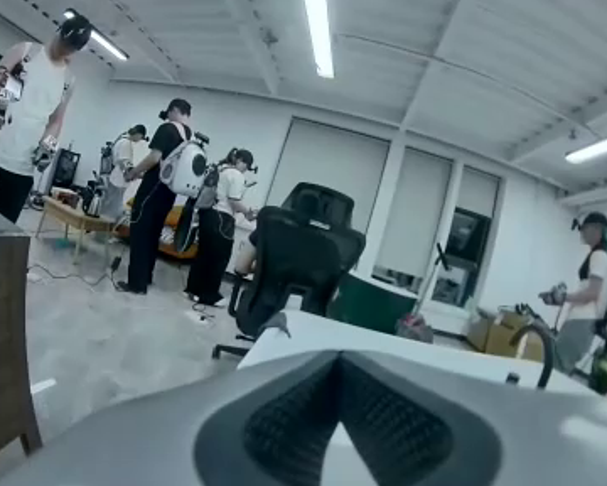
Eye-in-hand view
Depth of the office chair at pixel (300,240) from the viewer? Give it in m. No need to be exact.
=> 1.1 meters
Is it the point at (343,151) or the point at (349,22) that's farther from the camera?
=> The point at (343,151)
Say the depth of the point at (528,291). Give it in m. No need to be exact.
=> 3.0 meters
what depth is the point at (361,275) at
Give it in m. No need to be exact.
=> 3.0 meters
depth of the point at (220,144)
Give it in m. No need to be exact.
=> 3.7 meters
